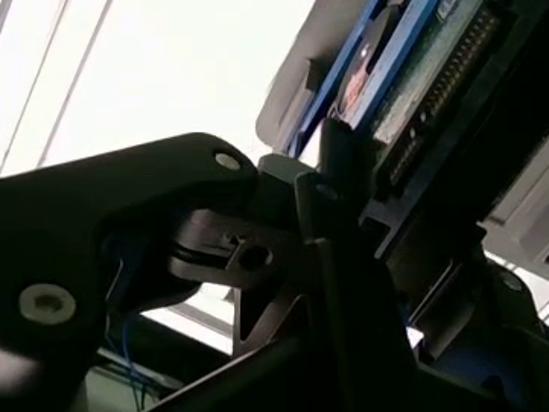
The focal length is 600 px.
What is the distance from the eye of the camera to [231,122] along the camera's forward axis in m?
0.298

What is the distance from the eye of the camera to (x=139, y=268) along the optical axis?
106 millimetres

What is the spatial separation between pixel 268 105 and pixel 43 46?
0.107 metres

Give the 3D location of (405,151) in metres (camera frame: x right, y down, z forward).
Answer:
(0.025, -0.011, 0.114)

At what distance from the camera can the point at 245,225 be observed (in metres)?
0.109

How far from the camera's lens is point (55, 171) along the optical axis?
94mm

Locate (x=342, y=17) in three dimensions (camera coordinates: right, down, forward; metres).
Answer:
(0.030, -0.081, 0.260)

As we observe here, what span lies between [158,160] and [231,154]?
0.054ft

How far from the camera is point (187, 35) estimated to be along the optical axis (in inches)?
11.02

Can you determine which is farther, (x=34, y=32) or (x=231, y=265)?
(x=34, y=32)

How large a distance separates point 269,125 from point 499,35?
191 mm

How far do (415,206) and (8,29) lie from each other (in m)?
0.242

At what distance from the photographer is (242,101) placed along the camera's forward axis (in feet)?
0.959

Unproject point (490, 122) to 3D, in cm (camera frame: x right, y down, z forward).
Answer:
(3.8, -1.5, 10.3)

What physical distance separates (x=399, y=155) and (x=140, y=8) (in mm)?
197

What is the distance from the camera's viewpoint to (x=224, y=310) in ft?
1.168

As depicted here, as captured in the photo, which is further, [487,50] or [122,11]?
[122,11]

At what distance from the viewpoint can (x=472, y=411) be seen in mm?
84

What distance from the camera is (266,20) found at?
0.272 m

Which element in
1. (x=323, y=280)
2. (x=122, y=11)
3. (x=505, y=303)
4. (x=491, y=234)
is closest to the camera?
(x=323, y=280)

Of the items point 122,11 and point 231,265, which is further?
point 122,11

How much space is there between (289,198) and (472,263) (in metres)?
0.040

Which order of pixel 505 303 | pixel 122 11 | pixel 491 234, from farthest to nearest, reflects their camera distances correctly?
1. pixel 491 234
2. pixel 122 11
3. pixel 505 303
